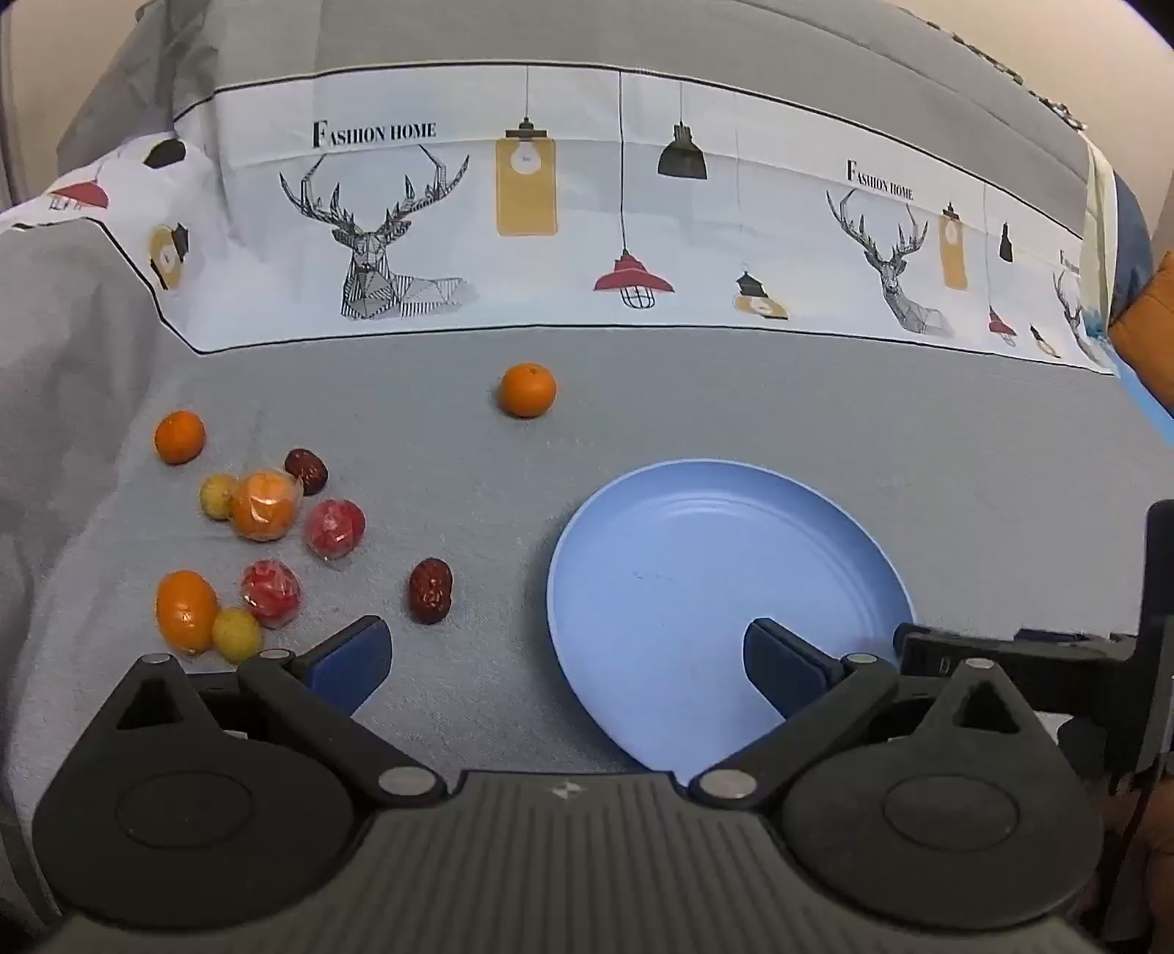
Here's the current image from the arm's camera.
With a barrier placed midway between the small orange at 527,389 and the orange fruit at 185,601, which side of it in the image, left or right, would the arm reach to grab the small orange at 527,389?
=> right
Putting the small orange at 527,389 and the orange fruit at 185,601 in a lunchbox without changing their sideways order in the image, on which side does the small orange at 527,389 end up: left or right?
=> right
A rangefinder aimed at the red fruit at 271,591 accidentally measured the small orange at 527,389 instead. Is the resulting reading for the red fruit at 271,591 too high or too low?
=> too high
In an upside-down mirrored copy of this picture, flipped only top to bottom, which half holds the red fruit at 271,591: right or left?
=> left
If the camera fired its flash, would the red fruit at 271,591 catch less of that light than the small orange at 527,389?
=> no
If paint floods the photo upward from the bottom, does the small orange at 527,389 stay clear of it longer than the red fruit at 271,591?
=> yes
